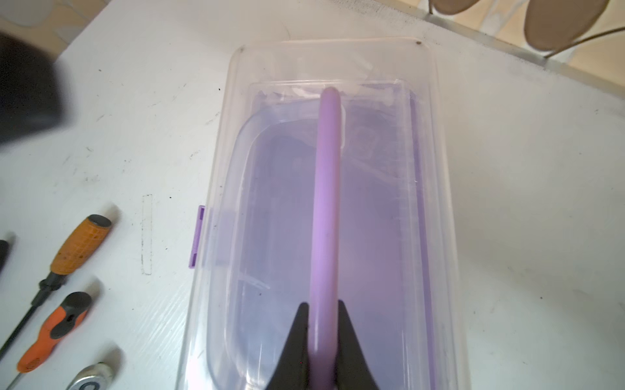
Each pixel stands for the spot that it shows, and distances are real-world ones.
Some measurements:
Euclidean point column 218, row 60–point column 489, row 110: 36.2 centimetres.
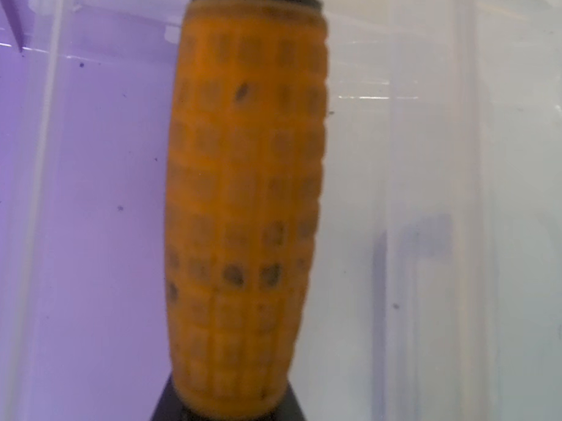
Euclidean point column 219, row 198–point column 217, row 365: 2.5 centimetres.
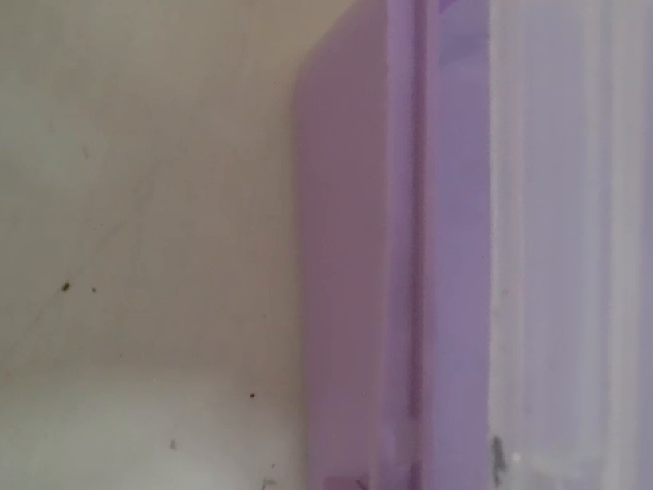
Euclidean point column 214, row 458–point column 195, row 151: 7.3 centimetres.
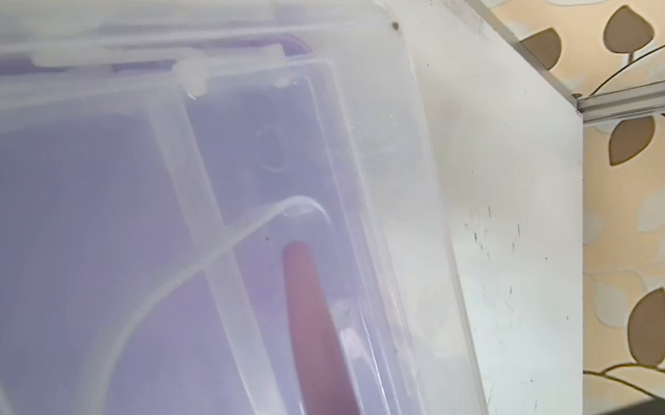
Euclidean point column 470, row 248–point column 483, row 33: 21.3 centimetres.
